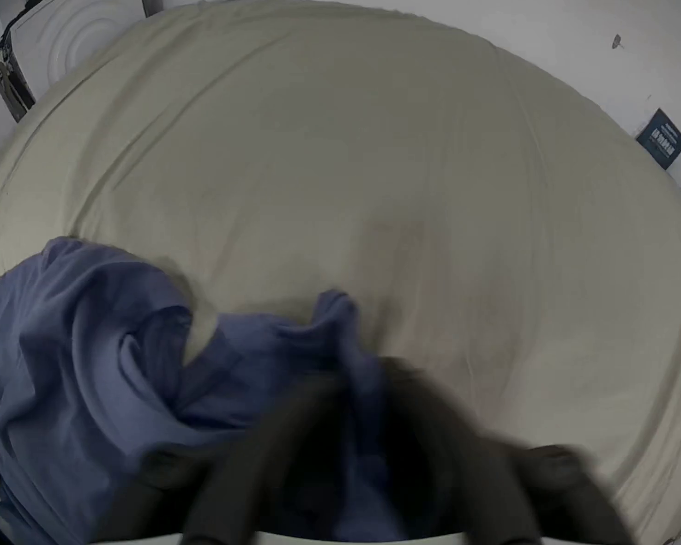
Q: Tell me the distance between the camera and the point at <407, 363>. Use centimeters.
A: Approximately 10.9 cm.
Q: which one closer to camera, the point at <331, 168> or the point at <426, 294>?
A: The point at <426, 294>.
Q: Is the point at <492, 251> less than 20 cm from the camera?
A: Yes.
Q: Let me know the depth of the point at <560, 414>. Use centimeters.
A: Approximately 9.7 cm.
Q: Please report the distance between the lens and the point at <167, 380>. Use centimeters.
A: Approximately 10.0 cm.
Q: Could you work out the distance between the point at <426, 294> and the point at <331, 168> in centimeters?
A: Approximately 9.3 cm.
